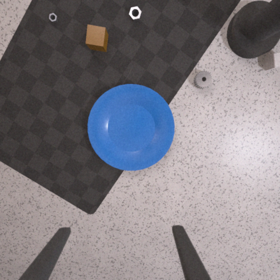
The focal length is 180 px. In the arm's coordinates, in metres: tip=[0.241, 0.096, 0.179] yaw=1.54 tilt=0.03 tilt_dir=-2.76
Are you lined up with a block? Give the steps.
Block: at (97, 38)
Spot straight below the gripper: (133, 146)
Gap right in the picture ~ -0.058 m
Gap up in the picture ~ 0.193 m
Picture right, in the arm's axes = (cos(yaw), sin(yaw)) = (cos(1.54), sin(1.54)) = (0.031, 1.000)
Picture up, in the arm's axes = (-sin(yaw), cos(yaw)) = (-1.000, 0.031)
Move = gap right * picture right + gap up * picture up = -0.058 * (0.031, 1.000) + 0.193 * (-1.000, 0.031) = (-0.195, -0.052) m
Goal = tip + move = (0.241, 0.096) + (-0.195, -0.052) = (0.046, 0.044) m
Length of the move = sqrt((-0.195)**2 + (-0.052)**2) = 0.202 m
Lined up (within 0.02 m)? 0.202 >= 0.02, so no
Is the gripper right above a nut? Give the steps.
Nut: at (132, 11)
Spot straight below the gripper: (133, 146)
Gap right in the picture ~ 0.002 m
Gap up in the picture ~ 0.246 m
Picture right, in the arm's axes = (cos(yaw), sin(yaw)) = (cos(1.54), sin(1.54)) = (0.031, 1.000)
Picture up, in the arm's axes = (-sin(yaw), cos(yaw)) = (-1.000, 0.031)
Move = gap right * picture right + gap up * picture up = 0.002 * (0.031, 1.000) + 0.246 * (-1.000, 0.031) = (-0.246, 0.010) m
Goal = tip + move = (0.241, 0.096) + (-0.246, 0.010) = (-0.005, 0.106) m
Length of the move = sqrt((-0.246)**2 + 0.010**2) = 0.246 m
Lined up (within 0.02 m)? 0.246 >= 0.02, so no
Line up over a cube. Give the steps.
Cube: at (272, 61)
Spot straight below the gripper: (133, 146)
Gap right in the picture ~ 0.252 m
Gap up in the picture ~ 0.155 m
Picture right, in the arm's axes = (cos(yaw), sin(yaw)) = (cos(1.54), sin(1.54)) = (0.031, 1.000)
Picture up, in the arm's axes = (-sin(yaw), cos(yaw)) = (-1.000, 0.031)
Move = gap right * picture right + gap up * picture up = 0.252 * (0.031, 1.000) + 0.155 * (-1.000, 0.031) = (-0.147, 0.257) m
Goal = tip + move = (0.241, 0.096) + (-0.147, 0.257) = (0.094, 0.353) m
Length of the move = sqrt((-0.147)**2 + 0.257**2) = 0.296 m
Lined up before the move (within 0.02 m)? 0.296 >= 0.02, so no
